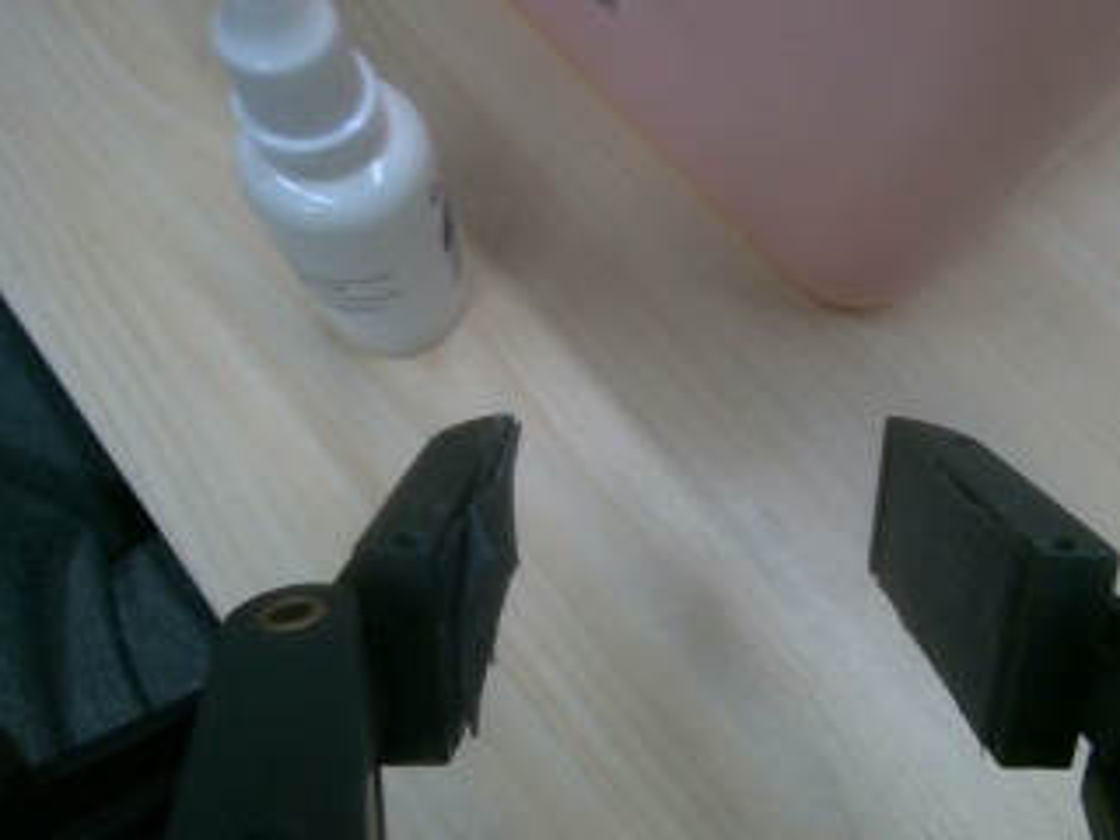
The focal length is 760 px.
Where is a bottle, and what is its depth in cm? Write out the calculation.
Location: (348, 187)
Endpoints: (247, 196), (433, 146)
Span in pixels = √((433 - 247)² + (196 - 146)²) = 193 px
True span ≈ 2.9 cm
Distance from the camera = focal length × true span / span in pixels = 760 × 2.9 / 193 = 11.4 cm
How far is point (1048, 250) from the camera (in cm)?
18.0
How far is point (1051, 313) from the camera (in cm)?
17.5
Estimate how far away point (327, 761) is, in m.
0.052
